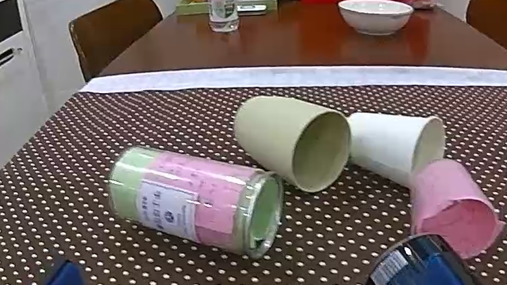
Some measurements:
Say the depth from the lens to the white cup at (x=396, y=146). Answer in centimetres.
Roughly 36.1 cm.
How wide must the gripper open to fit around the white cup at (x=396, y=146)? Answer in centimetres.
Roughly 6.2 cm.
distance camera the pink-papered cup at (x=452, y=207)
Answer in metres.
Roughly 0.283 m.
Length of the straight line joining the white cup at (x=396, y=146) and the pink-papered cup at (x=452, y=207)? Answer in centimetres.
Roughly 9.3 cm.
